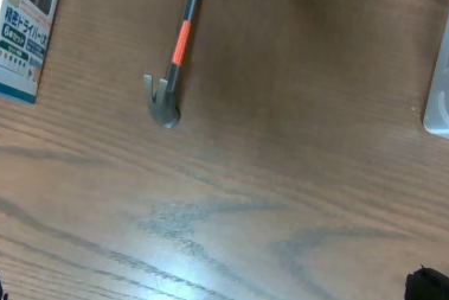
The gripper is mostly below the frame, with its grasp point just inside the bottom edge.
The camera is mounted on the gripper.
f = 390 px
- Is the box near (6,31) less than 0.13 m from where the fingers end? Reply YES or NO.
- NO
